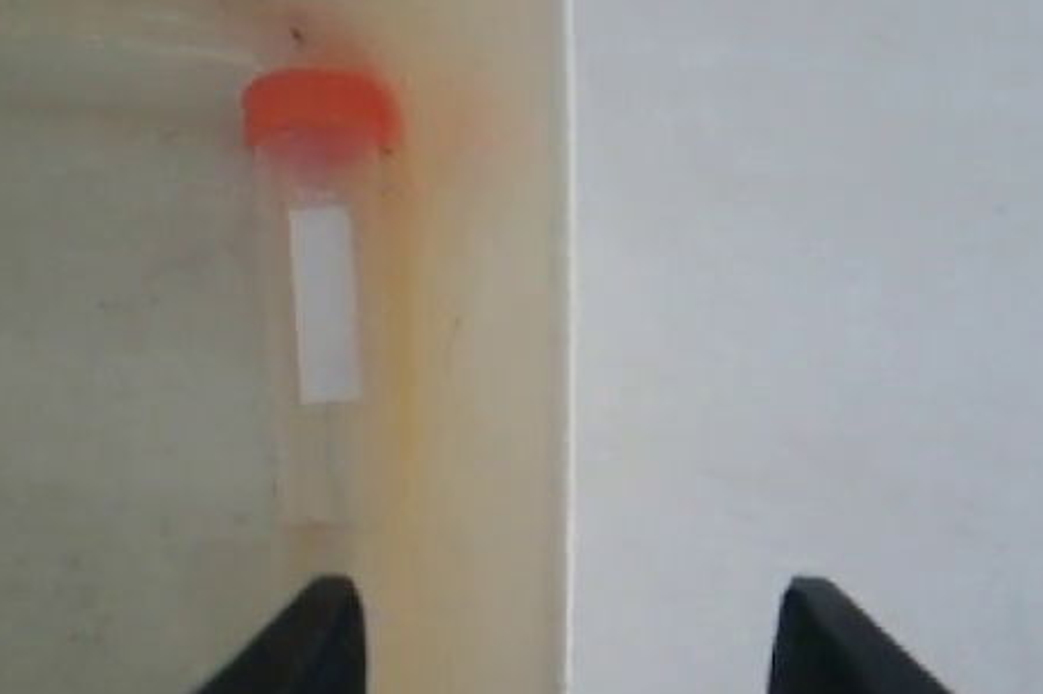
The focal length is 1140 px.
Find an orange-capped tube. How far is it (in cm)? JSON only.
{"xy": [317, 288], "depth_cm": 28.9}
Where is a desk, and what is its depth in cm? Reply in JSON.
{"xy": [953, 313], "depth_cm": 33.0}
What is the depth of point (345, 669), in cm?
10.6
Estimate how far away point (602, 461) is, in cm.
30.1
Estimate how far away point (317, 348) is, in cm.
28.7
